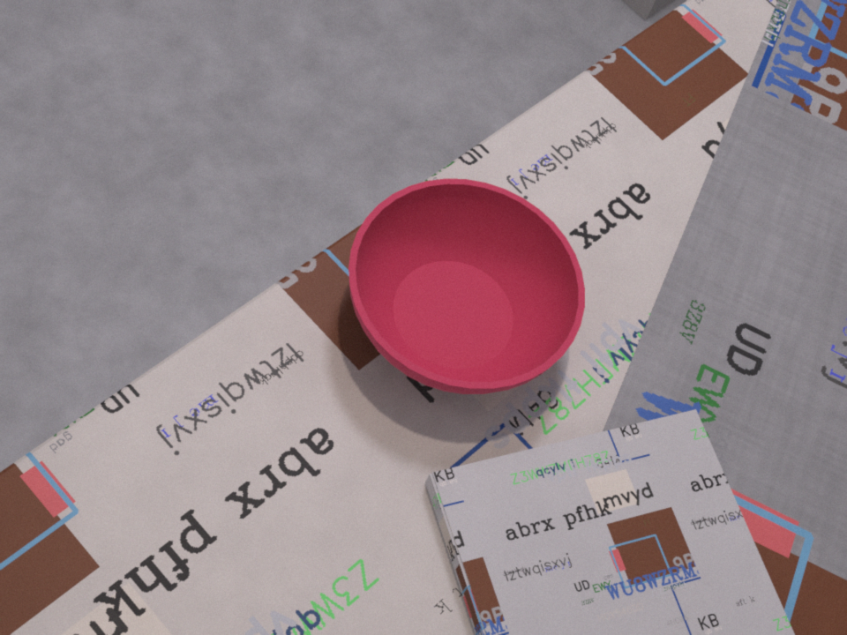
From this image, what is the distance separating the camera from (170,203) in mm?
1591

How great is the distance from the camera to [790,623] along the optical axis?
51.0 centimetres

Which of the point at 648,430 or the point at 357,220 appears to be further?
the point at 357,220

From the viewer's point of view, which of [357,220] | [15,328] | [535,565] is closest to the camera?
[535,565]

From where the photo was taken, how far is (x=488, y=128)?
5.730 ft

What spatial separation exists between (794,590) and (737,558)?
0.033m

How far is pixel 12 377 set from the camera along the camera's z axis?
1.440 m

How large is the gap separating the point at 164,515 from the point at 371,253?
0.144 metres

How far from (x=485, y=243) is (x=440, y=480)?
120 mm

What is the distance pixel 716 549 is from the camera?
0.519m

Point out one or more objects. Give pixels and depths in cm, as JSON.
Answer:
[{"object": "bowl", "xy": [465, 286], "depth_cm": 56.7}]

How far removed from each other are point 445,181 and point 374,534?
159 millimetres

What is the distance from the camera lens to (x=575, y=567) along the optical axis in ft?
1.653

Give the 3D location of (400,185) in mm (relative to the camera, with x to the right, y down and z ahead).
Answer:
(-32, -178, 1671)

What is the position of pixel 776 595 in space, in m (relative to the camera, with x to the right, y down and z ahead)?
(0.147, 0.116, 0.515)

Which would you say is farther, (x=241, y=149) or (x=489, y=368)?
(x=241, y=149)

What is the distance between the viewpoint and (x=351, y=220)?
163.1 centimetres

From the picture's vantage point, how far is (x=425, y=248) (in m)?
0.568
